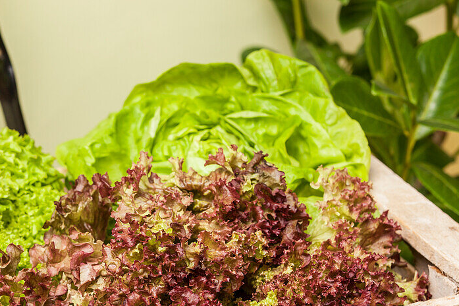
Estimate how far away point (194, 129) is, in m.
1.32
